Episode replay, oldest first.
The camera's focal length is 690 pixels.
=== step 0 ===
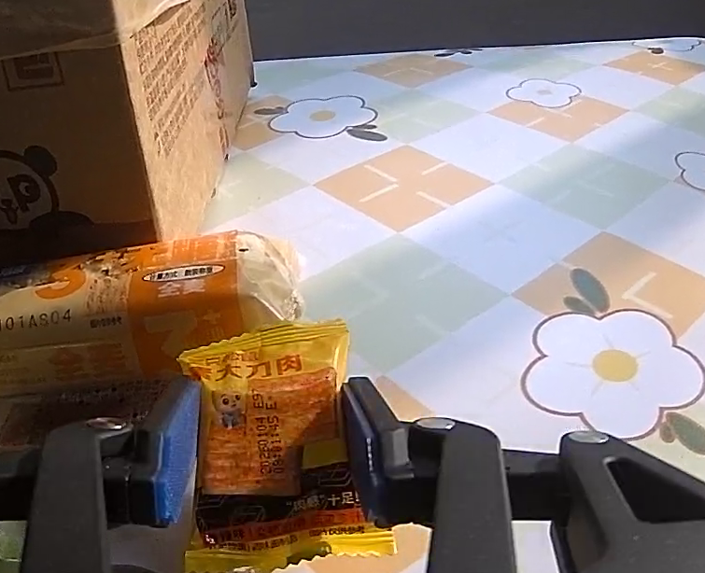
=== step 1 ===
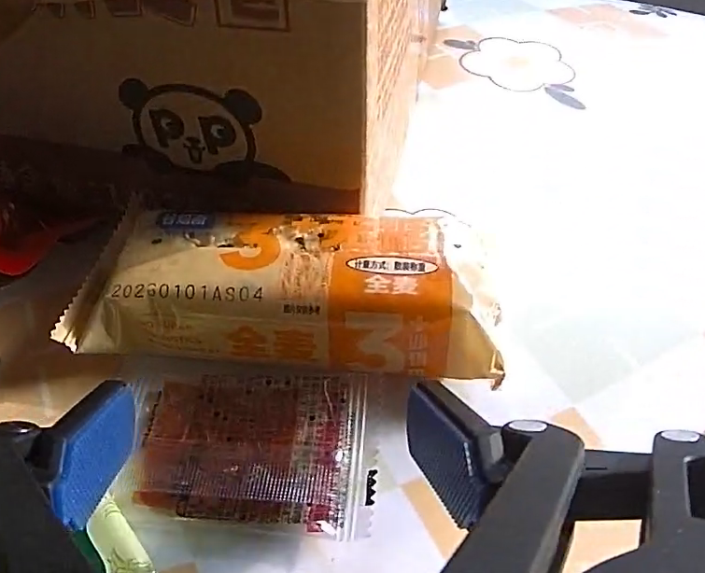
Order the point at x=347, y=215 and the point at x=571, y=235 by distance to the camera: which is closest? the point at x=347, y=215
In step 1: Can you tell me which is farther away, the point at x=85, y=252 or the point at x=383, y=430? the point at x=85, y=252
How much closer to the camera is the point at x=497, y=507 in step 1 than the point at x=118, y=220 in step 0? 14.1 cm
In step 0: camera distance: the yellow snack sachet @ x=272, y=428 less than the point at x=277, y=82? yes
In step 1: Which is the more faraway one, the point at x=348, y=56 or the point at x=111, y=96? the point at x=111, y=96
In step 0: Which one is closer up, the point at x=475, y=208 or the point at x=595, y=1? the point at x=475, y=208
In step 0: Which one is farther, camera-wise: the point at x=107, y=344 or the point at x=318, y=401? the point at x=107, y=344
